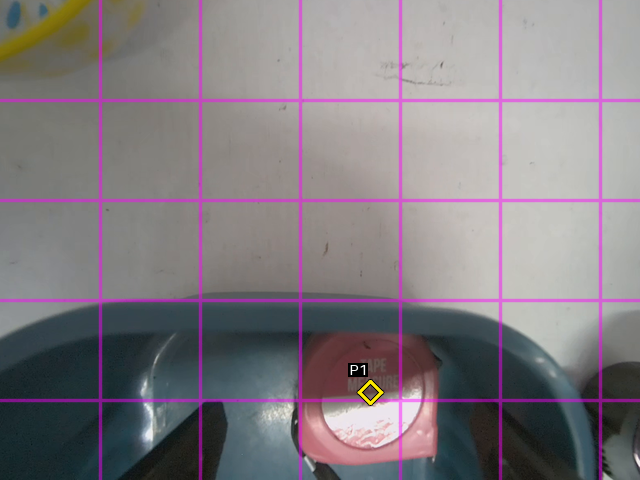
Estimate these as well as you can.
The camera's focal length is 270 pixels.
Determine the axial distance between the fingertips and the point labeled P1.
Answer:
0.005 metres
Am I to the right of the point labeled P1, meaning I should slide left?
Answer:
No
